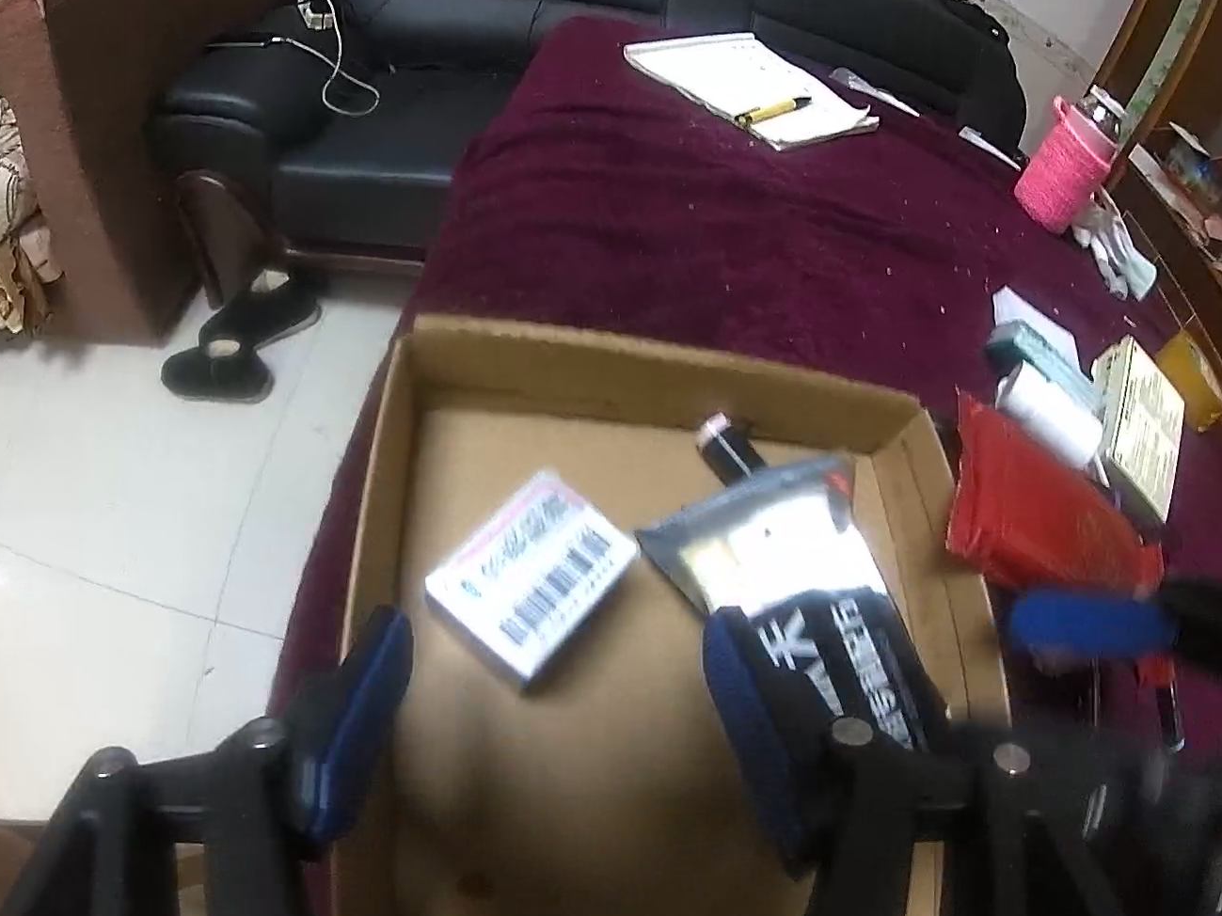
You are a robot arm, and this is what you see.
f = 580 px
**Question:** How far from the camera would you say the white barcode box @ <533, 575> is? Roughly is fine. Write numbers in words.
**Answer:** One hundred forty-one millimetres.

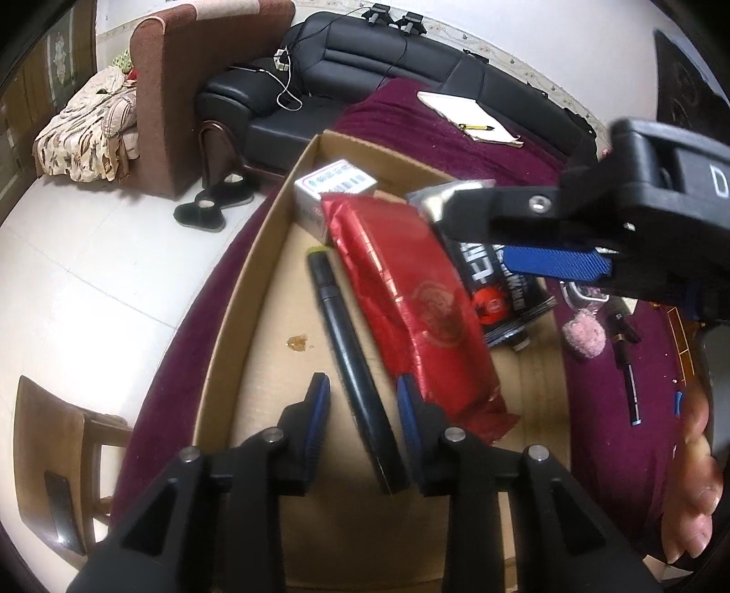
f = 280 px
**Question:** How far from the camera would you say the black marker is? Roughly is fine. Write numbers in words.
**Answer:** One hundred thirty-eight millimetres.

